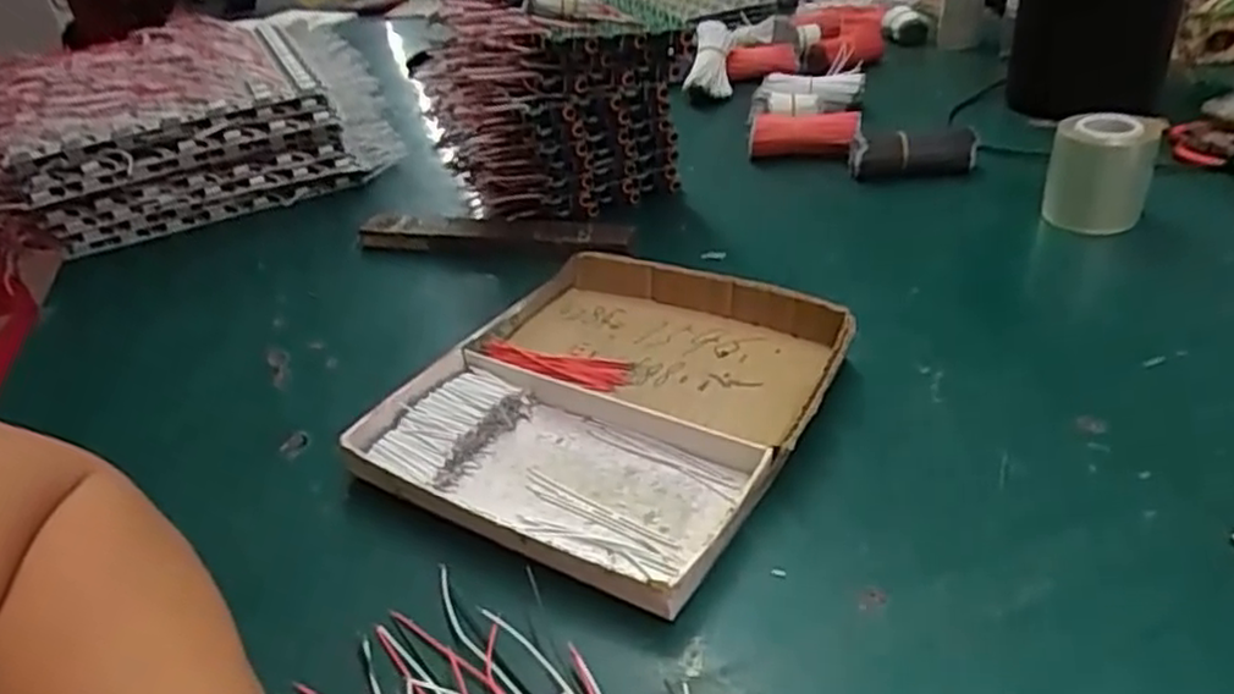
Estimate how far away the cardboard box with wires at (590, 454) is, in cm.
43.4
